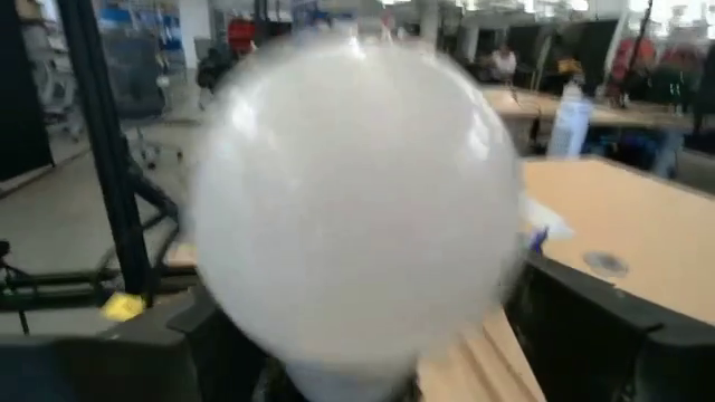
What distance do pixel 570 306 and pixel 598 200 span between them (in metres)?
1.064

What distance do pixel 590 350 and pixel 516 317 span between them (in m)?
0.026

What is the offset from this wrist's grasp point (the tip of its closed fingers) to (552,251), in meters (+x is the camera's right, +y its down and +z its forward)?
(0.368, 0.078, 0.587)

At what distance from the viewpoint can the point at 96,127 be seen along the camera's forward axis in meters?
0.537

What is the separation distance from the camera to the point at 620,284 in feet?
1.997

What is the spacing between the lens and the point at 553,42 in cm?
351.8

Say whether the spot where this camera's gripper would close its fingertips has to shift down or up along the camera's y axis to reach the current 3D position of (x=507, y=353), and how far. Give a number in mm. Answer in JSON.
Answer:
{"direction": "down", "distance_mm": 215}

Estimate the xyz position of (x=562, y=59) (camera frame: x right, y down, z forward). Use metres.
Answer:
(1.984, -1.374, 3.460)

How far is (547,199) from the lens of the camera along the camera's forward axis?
944 millimetres

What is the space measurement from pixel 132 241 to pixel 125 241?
0.033 ft

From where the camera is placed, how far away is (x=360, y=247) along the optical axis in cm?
6.3

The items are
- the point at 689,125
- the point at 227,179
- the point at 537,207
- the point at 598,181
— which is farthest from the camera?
the point at 689,125

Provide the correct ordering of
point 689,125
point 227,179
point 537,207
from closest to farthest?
point 227,179, point 537,207, point 689,125

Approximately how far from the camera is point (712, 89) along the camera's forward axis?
2422 mm

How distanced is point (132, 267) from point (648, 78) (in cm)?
357.8

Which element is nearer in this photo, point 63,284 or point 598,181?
point 63,284

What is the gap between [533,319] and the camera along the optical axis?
87 mm

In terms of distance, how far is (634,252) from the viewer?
70.3 centimetres

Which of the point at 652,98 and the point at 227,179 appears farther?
the point at 652,98

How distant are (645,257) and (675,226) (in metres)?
0.220

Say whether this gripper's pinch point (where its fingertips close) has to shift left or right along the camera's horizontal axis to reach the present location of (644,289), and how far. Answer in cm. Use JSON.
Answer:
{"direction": "right", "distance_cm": 46.7}

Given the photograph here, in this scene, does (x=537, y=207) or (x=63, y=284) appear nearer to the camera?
(x=63, y=284)

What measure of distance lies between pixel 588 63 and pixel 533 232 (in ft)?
11.150

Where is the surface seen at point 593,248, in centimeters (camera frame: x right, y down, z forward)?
(47.2, 9.3, 71.5)

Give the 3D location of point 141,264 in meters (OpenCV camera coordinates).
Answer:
(-0.377, 0.109, 0.625)

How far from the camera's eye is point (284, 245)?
63mm

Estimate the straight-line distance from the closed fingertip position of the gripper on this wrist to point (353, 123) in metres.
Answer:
0.057
